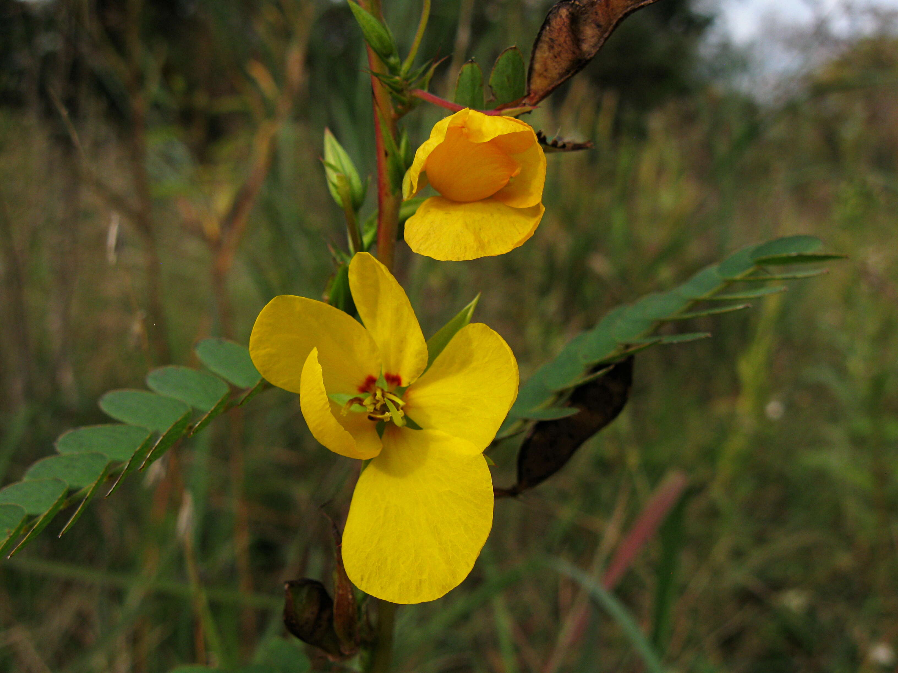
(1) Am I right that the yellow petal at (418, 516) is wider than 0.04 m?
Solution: no
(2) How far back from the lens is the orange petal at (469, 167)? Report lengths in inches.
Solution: 3.0
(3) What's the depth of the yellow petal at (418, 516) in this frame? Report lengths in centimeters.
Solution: 7.6
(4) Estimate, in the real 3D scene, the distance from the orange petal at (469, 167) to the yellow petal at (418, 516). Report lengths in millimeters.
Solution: 36
